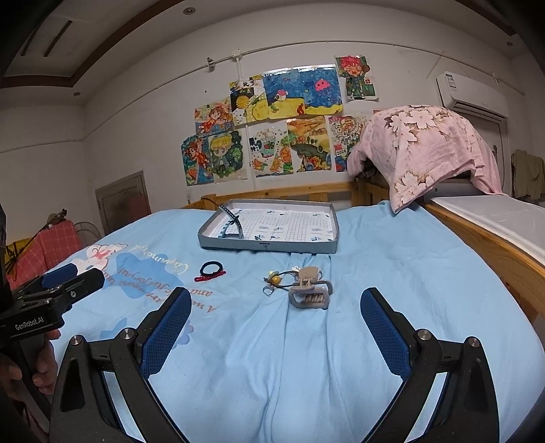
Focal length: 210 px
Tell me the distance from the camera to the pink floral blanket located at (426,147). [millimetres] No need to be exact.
Somewhere near 459 millimeters.
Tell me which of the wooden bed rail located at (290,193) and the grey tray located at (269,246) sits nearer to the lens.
That would be the grey tray.
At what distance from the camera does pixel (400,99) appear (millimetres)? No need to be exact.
It's 1017 millimeters away.
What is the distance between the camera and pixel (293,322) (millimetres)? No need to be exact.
It's 260 millimeters away.
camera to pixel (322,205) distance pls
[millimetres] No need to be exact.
The camera is 656 millimeters from pixel (322,205).
